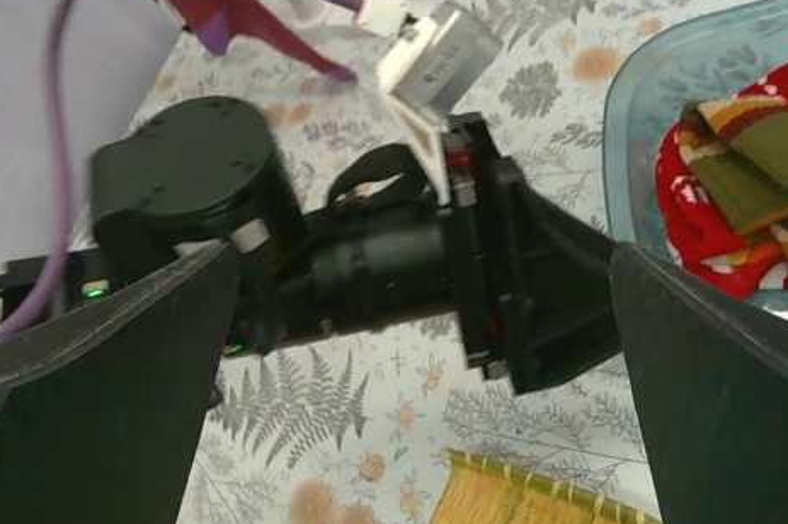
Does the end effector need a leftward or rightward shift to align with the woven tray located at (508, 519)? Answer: Should be right.
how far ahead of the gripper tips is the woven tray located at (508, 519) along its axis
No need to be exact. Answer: 0.02 meters or so.
